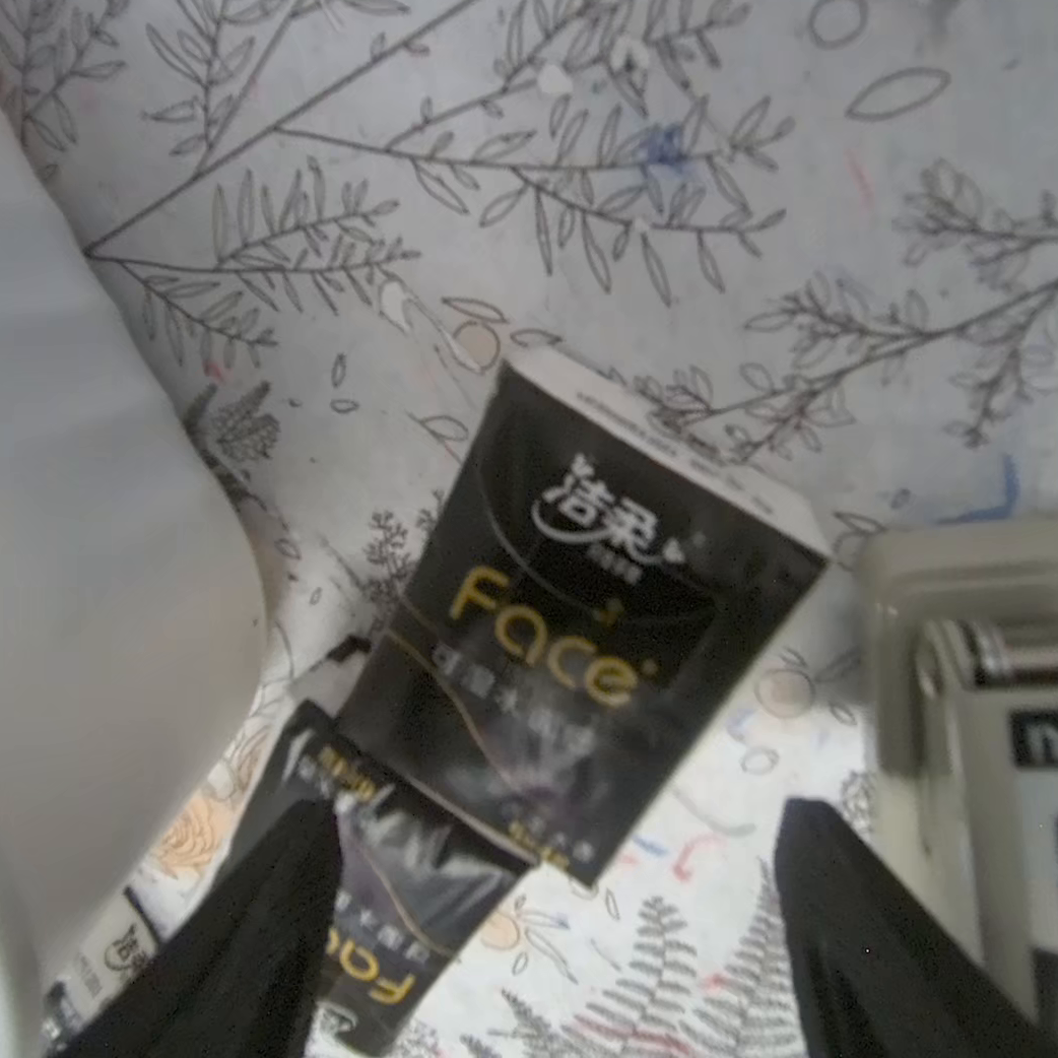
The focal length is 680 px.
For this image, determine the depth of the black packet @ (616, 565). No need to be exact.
9 centimeters

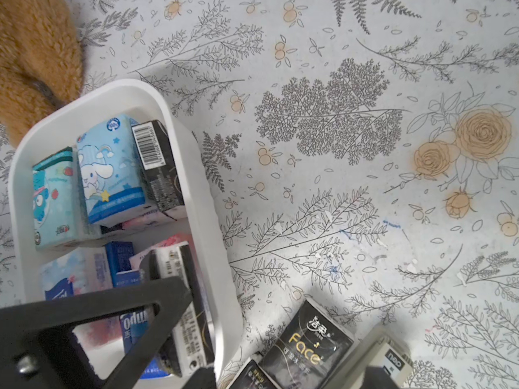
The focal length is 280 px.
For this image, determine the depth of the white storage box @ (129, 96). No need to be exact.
23 centimeters

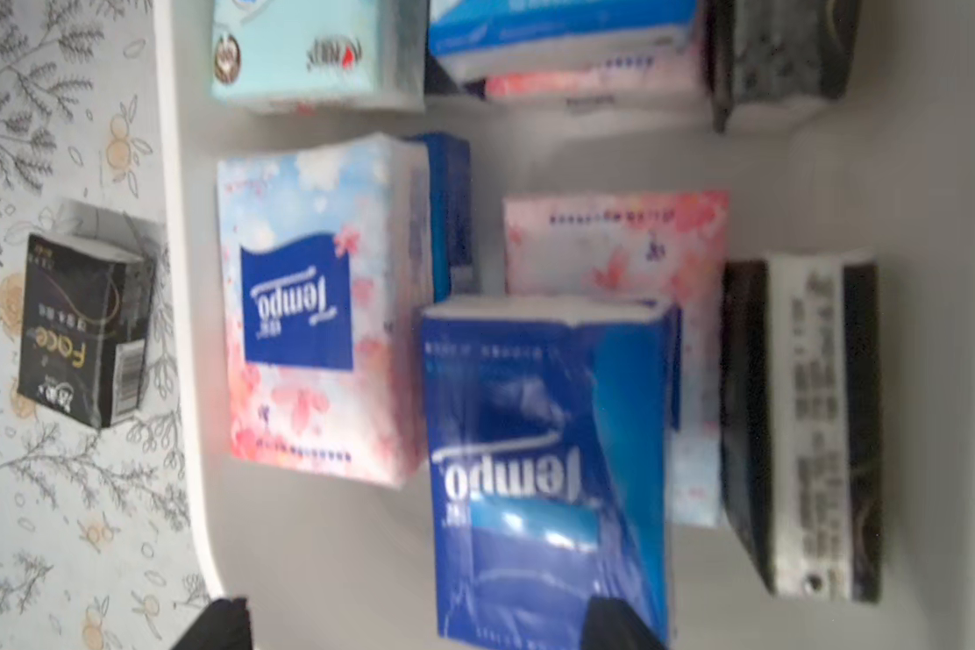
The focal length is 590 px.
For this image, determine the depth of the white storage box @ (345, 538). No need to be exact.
18 centimeters

